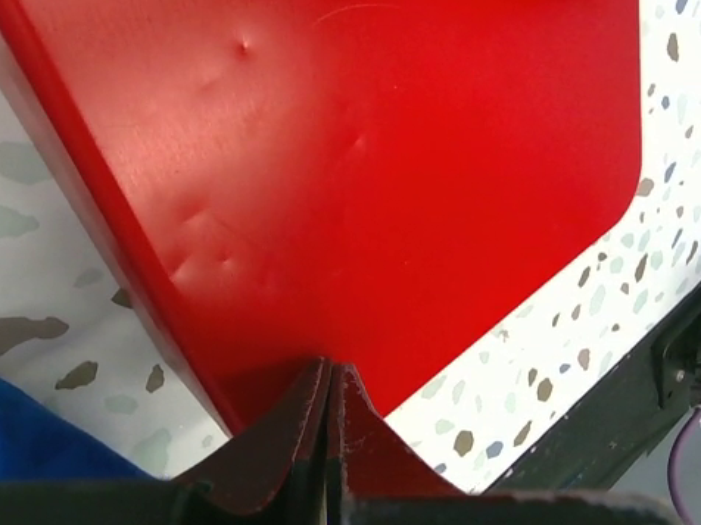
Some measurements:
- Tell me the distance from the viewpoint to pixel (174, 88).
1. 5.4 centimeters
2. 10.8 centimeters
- 2
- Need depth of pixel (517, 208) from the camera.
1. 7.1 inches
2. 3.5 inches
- 1
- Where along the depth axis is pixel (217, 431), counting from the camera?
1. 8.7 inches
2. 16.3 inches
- 1
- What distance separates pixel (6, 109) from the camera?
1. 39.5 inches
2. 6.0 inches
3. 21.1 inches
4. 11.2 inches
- 2
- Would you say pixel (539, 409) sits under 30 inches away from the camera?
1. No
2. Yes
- 2
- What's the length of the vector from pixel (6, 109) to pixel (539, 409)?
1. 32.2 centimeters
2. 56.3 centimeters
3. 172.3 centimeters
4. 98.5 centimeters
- 1
